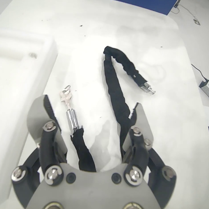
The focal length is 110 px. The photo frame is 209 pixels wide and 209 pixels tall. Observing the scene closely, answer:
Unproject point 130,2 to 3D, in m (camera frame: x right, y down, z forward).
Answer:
(0.110, -0.431, 0.432)

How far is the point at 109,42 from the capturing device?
298 mm

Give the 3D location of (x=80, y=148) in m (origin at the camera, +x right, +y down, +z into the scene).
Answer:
(-0.040, 0.072, 0.173)

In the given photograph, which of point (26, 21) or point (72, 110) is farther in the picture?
point (26, 21)

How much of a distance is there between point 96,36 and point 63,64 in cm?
13.7

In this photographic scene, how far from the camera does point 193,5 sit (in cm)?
207.6

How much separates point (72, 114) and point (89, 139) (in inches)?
2.19

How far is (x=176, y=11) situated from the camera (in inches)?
69.97

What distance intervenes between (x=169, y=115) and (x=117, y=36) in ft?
0.85

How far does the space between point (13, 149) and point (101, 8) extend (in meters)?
0.47

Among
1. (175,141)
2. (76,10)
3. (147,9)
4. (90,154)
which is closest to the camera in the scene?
(90,154)

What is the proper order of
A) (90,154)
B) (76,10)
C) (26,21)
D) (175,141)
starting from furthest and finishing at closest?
(76,10), (26,21), (175,141), (90,154)

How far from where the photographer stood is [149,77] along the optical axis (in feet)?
0.93

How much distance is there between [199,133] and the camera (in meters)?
0.26

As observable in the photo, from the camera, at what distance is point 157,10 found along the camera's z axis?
453 millimetres

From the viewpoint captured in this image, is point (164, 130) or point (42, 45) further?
point (164, 130)

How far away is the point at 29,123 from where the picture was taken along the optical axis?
8.1cm

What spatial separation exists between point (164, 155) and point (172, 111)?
10.4 cm

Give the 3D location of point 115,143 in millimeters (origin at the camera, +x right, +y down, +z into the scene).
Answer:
(20, 74, 203)

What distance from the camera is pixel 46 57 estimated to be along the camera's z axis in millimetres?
199

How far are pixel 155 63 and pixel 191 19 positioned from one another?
247.3cm

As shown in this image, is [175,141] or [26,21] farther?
[26,21]

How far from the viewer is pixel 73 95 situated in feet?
0.72
